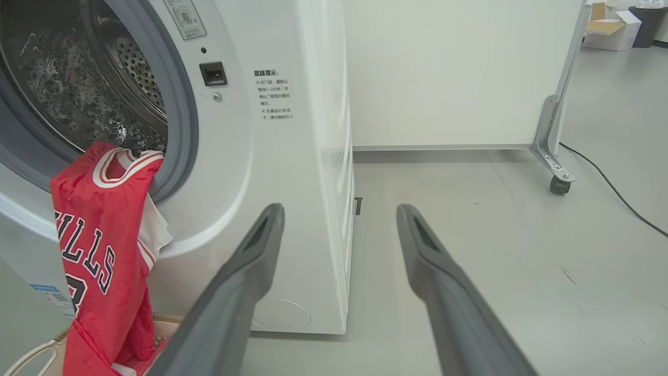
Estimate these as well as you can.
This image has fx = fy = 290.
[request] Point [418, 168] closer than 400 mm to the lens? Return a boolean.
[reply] false
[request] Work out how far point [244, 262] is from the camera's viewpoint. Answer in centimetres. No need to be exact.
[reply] 8 cm
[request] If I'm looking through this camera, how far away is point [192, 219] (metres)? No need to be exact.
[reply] 0.35 m
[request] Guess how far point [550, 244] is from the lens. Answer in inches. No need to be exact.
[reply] 24 in
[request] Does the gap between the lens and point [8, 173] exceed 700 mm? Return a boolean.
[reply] false
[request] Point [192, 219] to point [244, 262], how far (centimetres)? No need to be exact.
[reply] 31 cm
